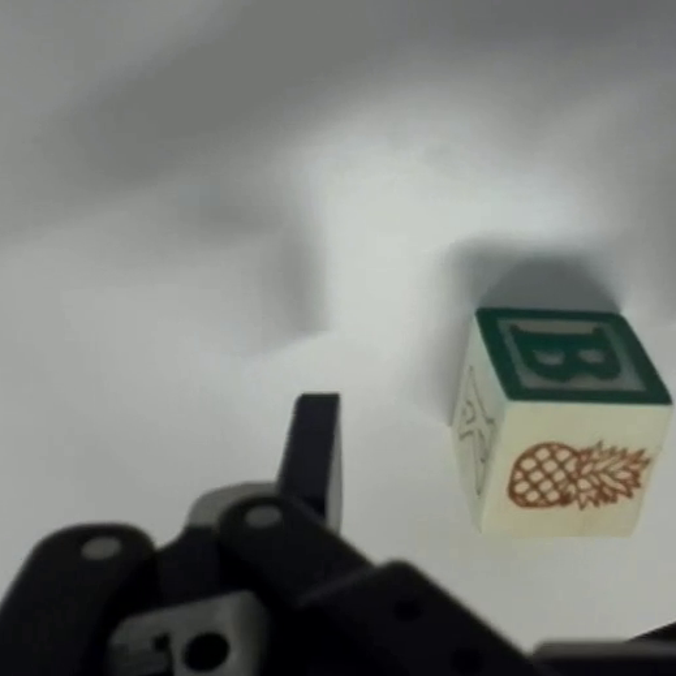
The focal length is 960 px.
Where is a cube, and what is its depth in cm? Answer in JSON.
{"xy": [563, 399], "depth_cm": 15.9}
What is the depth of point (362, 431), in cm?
19.5
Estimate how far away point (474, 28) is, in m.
0.15
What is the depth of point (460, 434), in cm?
18.6
